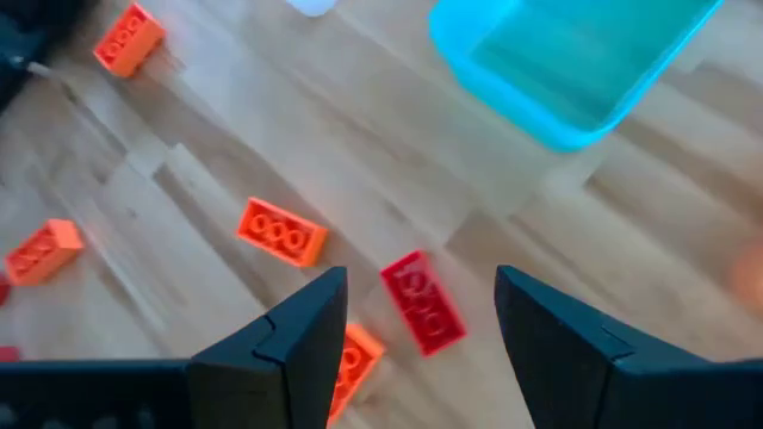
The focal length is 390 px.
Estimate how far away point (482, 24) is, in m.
0.28
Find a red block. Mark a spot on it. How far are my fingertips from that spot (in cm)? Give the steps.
Where the fingertips would meet: at (427, 281), depth ≈ 10.9 cm
Red block: at (426, 312), depth ≈ 25.7 cm
Forward = object depth - fingertip depth = 25.7 - 10.9 = 14.8 cm
Right of the fingertips ≈ 1.4 cm
Down from the fingertips ≈ 4.6 cm
Total distance = sqrt(forward^2 + right^2 + down^2) = sqrt(14.8^2 + 1.4^2 + 4.6^2) = 15.6 cm
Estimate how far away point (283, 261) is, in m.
0.31
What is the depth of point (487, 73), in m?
0.22
